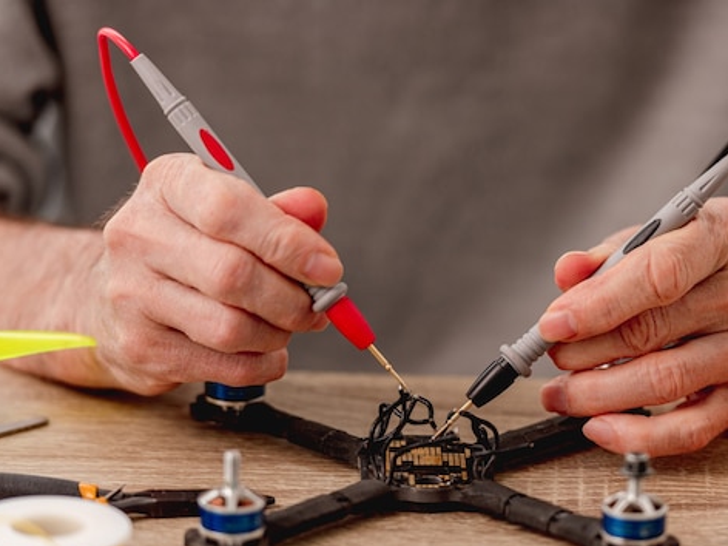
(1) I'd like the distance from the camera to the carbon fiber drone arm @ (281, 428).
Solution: Around 687mm
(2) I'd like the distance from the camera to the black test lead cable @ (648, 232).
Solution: Around 661mm
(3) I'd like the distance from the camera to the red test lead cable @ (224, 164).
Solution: Around 665mm
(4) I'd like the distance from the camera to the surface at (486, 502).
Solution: Around 615mm
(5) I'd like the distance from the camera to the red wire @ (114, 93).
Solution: Around 702mm
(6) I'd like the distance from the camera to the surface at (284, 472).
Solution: Around 656mm
